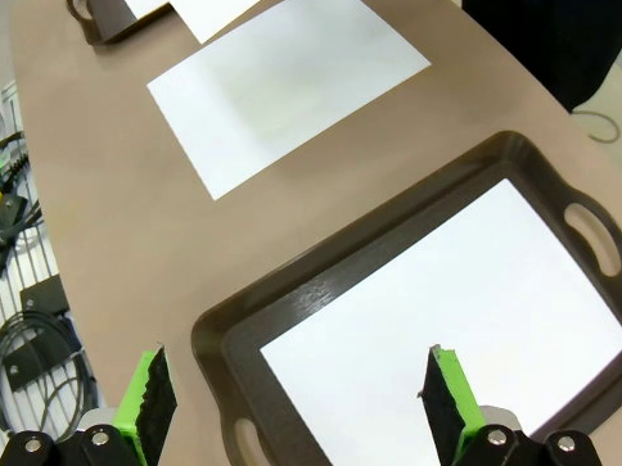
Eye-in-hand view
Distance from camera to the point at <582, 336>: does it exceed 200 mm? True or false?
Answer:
true
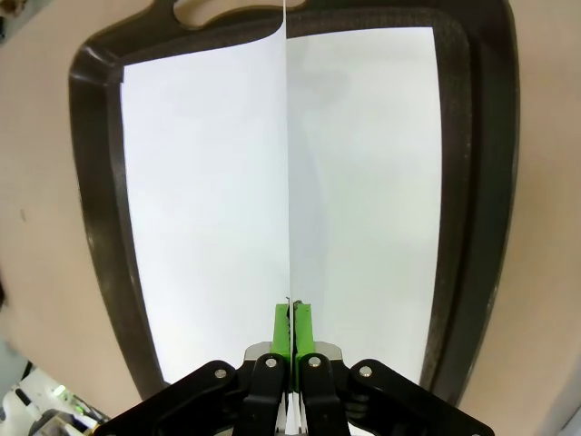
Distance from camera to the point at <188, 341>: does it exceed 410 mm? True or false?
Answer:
false
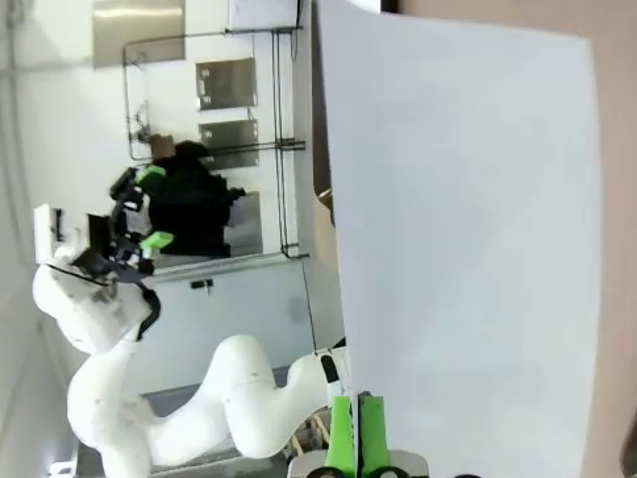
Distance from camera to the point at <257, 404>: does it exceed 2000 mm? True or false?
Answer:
false
